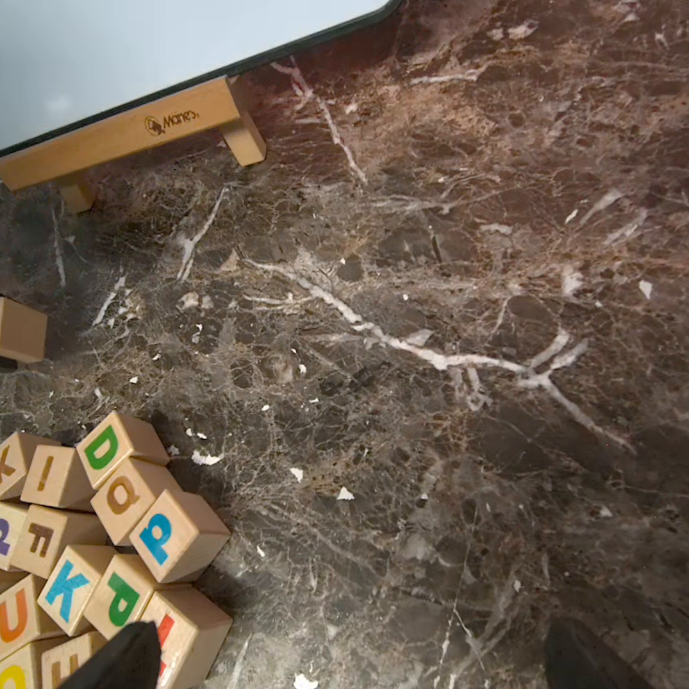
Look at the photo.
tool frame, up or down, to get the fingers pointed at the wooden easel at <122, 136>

To aim directly at the wooden easel at <122, 136>, the end effector must shift, in its own frame, up.

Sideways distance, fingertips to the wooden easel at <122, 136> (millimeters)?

Roughly 143 mm left for the wooden easel at <122, 136>.

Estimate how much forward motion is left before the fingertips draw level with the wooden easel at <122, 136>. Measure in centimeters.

About 24.8 cm along the axis.

